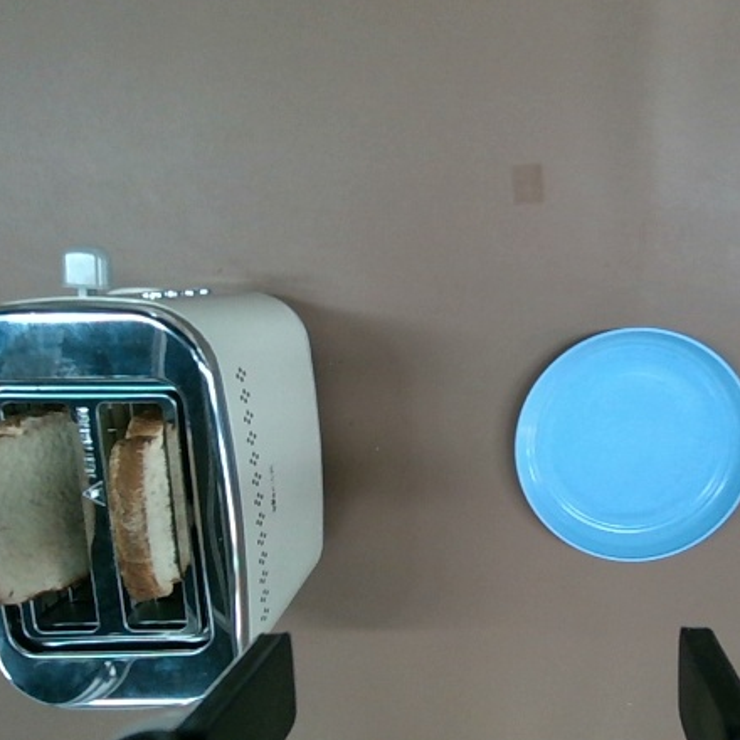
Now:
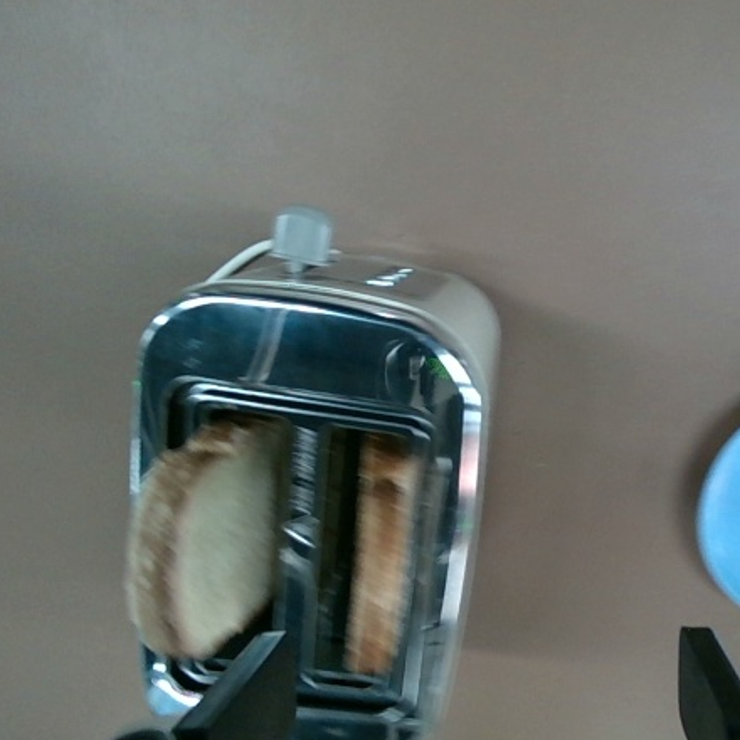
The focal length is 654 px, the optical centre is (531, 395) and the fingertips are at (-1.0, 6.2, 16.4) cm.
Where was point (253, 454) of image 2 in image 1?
[44, 436]
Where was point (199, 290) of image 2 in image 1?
out of view
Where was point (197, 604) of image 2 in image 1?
[2, 559]
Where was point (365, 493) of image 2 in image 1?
[116, 445]
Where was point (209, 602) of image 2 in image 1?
[16, 559]
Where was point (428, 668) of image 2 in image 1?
[222, 600]
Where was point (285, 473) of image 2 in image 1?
[77, 450]
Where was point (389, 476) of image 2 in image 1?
[145, 434]
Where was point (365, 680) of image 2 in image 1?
[178, 621]
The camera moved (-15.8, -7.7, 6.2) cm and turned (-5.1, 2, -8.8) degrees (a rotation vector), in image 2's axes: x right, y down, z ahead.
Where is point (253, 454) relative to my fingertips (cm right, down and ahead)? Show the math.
Match in image 1: (44, 436)
Lens distortion: small
Without the rotation = (44, 436) rotated by (5.1, -2, 8.8) degrees = (10, 299)
Parallax in x = 10 - 253 = -243 px
Pixels from centre = 10 - 531 = -521 px
Depth = (focal length × move right - pixels from centre × move ahead) / parallax = (654 × (-15.8) - (-521) × 6.2) / (-243) = (-10333.2 - (-3230.2)) / (-243) = -7103 / (-243) = 29.2 cm
Right of the camera ≈ -12.5 cm
Down from the camera ≈ 2.7 cm
Offset = (right, down, depth) - fingertips = (-12.5, 2.7, 29.2) - (-1.0, 6.2, 16.4) = (-11.5, -3.5, 12.8) cm
Is that point where the fingertips would close? no
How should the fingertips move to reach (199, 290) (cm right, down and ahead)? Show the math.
Match in image 1: out of view, so can't triangulate
Estimated depth ≈ 26.8 cm
Right of the camera ≈ -13.8 cm
Down from the camera ≈ -4.4 cm
Offset = (right, down, depth) - fingertips = (-13.8, -4.4, 26.8) - (-1.0, 6.2, 16.4) = (-12.8, -10.6, 10.4) cm
Is that point where the fingertips would close? no
